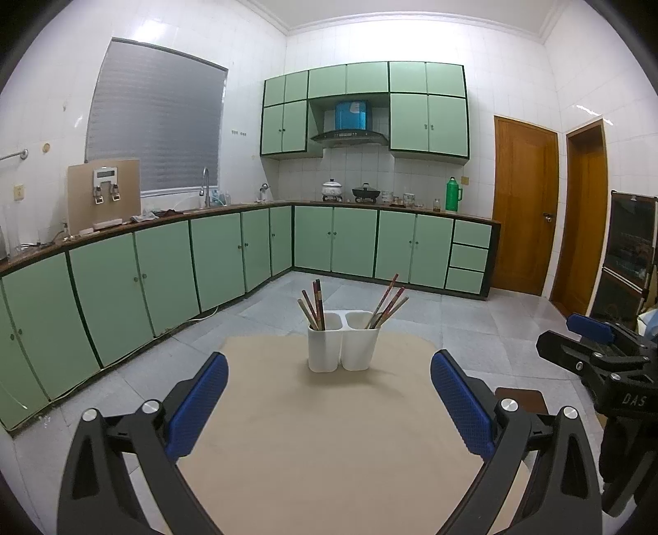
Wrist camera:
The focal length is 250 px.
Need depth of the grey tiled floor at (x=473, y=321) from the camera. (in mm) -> 1769 mm from the camera.
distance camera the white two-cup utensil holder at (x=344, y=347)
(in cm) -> About 51.9 cm.
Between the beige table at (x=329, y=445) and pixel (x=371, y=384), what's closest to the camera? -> Closer: the beige table at (x=329, y=445)
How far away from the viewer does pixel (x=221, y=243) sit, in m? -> Roughly 1.767 m.
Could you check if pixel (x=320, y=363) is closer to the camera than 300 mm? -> No
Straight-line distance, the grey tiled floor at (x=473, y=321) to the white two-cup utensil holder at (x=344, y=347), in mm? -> ~1695 mm
